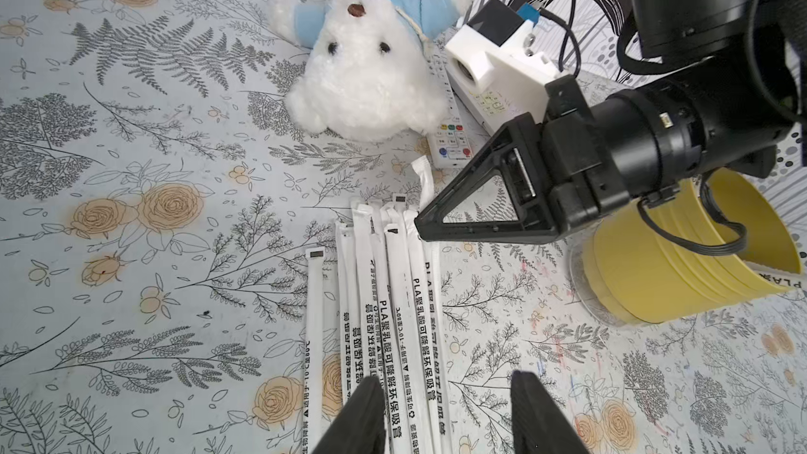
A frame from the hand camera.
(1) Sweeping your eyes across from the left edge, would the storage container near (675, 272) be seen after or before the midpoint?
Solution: After
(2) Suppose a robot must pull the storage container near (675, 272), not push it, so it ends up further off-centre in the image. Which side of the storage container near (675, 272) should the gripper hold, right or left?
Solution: Right
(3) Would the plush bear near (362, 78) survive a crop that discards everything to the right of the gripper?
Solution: Yes
